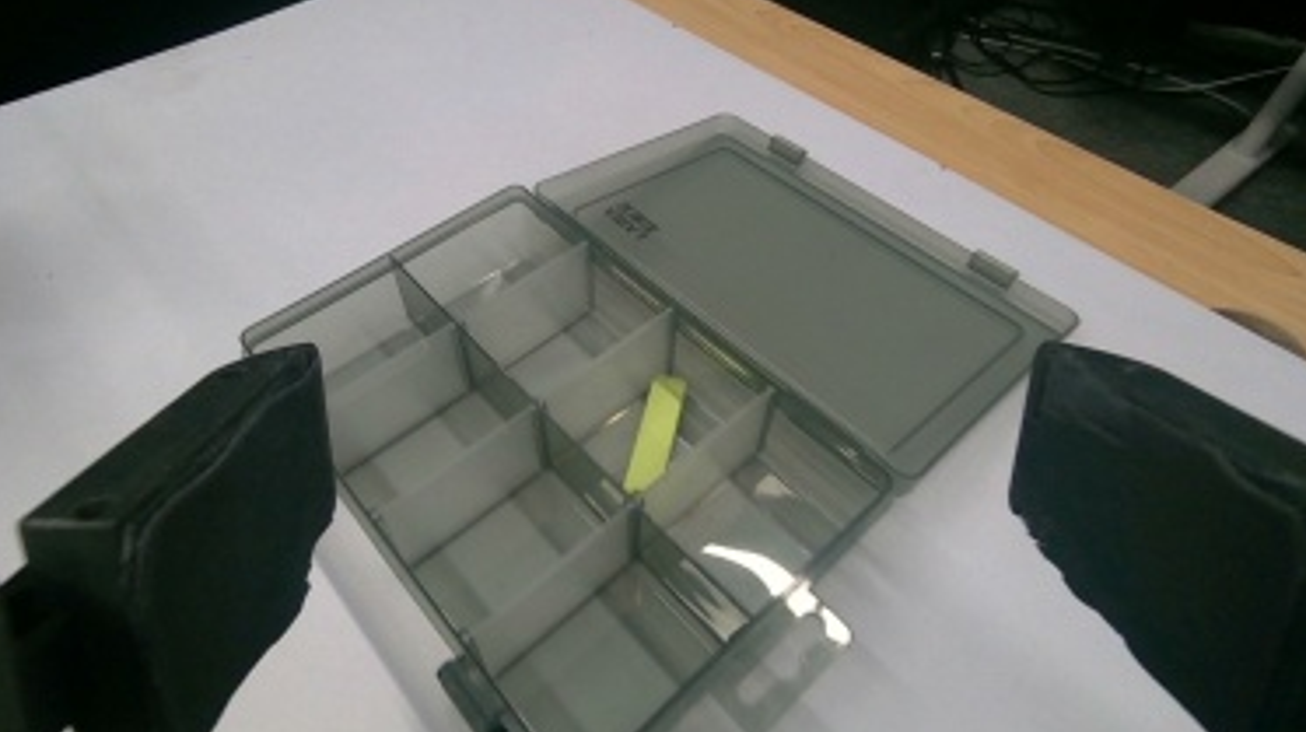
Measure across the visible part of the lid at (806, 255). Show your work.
Actual size ~ 19.6 cm
Edge pixels: (658, 140), (993, 401)
Apparent size = sqrt((993 - 658)**2 + (401 - 140)**2) = 425 px
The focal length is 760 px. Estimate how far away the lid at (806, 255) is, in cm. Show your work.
Depth = focal length * actual size / apparent size = 760 * 19.6 / 425 = 35.0 cm
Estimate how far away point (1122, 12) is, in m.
1.470
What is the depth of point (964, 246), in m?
0.342
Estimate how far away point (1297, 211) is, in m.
1.320
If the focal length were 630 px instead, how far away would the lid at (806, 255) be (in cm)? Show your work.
Depth = focal length * actual size / apparent size = 630 * 19.6 / 425 = 29.1 cm
